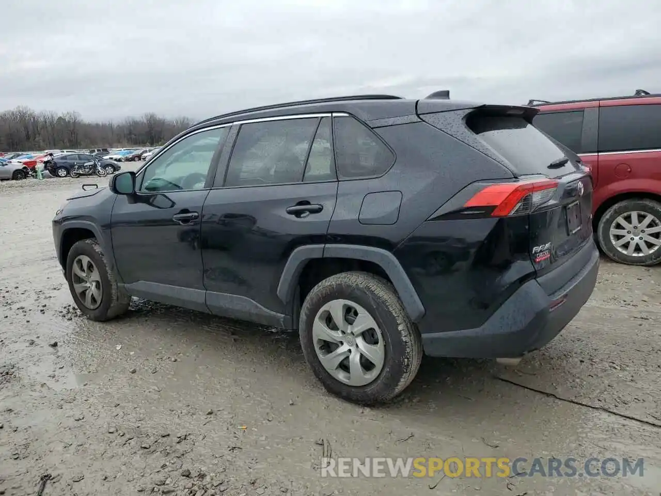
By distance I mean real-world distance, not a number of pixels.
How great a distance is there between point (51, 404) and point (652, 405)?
3674mm

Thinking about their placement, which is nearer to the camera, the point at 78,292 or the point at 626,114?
the point at 78,292

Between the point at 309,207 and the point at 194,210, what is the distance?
3.47 feet

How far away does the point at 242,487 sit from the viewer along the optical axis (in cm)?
248

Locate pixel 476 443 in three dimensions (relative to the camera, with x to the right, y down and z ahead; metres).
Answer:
(0.77, 1.03, 2.75)

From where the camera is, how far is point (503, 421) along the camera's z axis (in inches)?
116

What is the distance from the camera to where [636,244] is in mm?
5824

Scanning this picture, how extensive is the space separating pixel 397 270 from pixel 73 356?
9.28ft

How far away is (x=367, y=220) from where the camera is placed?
114 inches

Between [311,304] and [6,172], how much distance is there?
34543mm

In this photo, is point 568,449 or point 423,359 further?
point 423,359

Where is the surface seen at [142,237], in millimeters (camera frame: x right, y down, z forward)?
(-1513, -85, 4176)

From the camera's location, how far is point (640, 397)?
310 centimetres

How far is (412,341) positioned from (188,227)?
1.88 metres

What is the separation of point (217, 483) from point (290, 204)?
161cm

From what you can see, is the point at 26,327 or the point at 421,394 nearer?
the point at 421,394

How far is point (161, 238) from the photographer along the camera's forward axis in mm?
4012

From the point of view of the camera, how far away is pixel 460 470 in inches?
100

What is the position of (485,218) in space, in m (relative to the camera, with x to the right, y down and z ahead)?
(0.77, -0.15, 2.57)

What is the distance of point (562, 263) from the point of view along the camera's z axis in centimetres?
289

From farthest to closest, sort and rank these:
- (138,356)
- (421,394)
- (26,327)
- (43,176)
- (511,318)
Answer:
(43,176) → (26,327) → (138,356) → (421,394) → (511,318)

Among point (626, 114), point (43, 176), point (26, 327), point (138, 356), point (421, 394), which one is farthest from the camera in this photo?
point (43, 176)

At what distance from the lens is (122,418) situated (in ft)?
10.3
